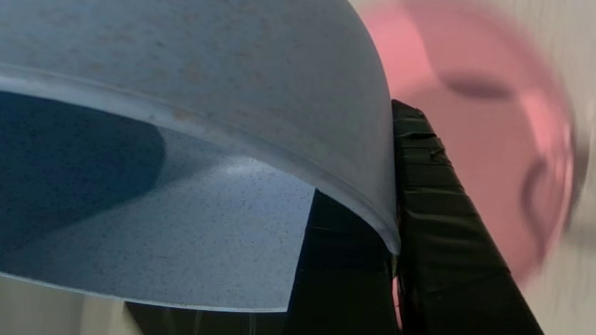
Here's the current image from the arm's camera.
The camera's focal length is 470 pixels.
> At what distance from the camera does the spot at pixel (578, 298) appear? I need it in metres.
I'd estimate 0.235m.
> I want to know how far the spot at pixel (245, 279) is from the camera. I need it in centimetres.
17.5cm or so.
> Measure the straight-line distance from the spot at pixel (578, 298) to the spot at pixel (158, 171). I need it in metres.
Roughly 0.217m.
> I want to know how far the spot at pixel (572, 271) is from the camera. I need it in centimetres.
The depth is 23.7cm.
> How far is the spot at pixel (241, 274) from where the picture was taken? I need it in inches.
The spot at pixel (241, 274) sits about 6.9in away.
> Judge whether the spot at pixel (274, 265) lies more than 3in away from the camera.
yes
